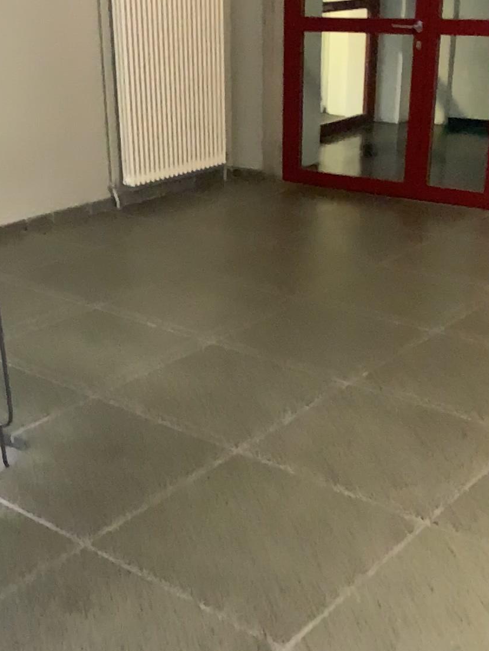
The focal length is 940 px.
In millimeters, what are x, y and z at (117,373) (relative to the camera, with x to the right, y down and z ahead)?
(-494, 186, 3641)

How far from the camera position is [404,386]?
3497 mm

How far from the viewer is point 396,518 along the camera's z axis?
105 inches

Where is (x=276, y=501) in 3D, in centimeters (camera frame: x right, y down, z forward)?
(10, 52, 277)

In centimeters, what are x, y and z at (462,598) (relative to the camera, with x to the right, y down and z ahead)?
(54, 68, 233)

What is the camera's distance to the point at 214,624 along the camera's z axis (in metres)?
2.25

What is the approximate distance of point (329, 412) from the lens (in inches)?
130

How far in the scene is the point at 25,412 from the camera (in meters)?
3.31

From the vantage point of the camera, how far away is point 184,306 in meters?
4.35

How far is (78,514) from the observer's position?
2706 mm

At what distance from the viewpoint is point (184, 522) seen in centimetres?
267

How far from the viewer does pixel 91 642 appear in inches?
86.2

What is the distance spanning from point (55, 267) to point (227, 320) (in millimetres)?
1227
